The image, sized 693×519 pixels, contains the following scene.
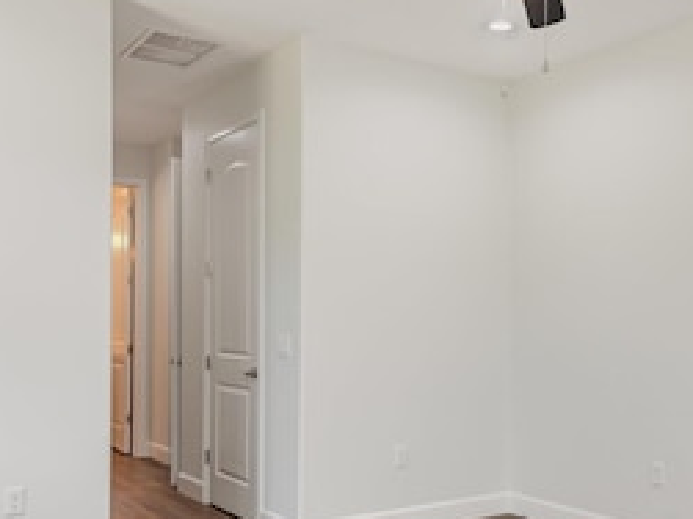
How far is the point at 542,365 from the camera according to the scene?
5034mm

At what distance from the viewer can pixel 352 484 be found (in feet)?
15.4

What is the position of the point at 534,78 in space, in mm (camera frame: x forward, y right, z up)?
(5178, 1158, 1093)

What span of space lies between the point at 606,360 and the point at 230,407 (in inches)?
91.6

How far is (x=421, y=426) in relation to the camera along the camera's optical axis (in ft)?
16.2

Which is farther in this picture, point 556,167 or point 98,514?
point 556,167

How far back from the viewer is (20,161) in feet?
12.9

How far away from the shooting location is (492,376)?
5207 millimetres

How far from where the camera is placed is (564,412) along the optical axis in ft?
15.9

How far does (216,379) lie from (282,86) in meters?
1.94

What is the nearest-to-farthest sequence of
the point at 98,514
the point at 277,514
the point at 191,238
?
the point at 98,514, the point at 277,514, the point at 191,238

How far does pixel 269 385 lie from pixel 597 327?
6.17ft

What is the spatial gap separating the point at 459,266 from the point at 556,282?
59cm

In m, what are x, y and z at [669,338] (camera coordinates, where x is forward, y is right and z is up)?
(4.21, 1.66, -0.40)

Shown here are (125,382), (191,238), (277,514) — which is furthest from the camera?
(125,382)

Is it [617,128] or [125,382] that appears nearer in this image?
[617,128]

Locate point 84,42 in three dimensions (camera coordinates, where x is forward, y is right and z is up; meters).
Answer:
(4.07, -1.14, 0.96)

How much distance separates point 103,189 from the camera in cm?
409

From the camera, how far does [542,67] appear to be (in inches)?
198

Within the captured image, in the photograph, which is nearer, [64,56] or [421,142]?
[64,56]

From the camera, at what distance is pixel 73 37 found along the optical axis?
405cm

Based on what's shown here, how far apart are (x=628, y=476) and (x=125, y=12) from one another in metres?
3.46

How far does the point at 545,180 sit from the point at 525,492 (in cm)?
190
